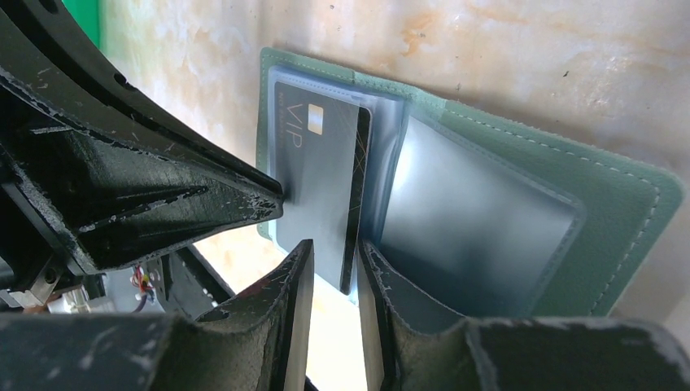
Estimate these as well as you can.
Does the camera see the spot at pixel (580, 264) from a shorter distance than the dark credit card seen at (317, 187)? Write 1 for yes and 0 for no.
1
camera to the spot at pixel (146, 132) distance pls
[cm] A rough figure will do. Use a full sentence.
In this image, the depth of the spot at pixel (146, 132) is roughly 13cm.
i need the depth for the spot at pixel (572, 71)
[cm] A rough figure will do. Tell me briefly.
The depth of the spot at pixel (572, 71) is 9cm.
Measured from the camera, is the spot at pixel (298, 104) farther than the spot at pixel (455, 204)? Write 1 for yes and 0 for no.
1
Report the depth value at the spot at pixel (159, 248). [cm] A rough figure will do. Use a full sentence.
Measured from the camera, the spot at pixel (159, 248) is 15cm away.
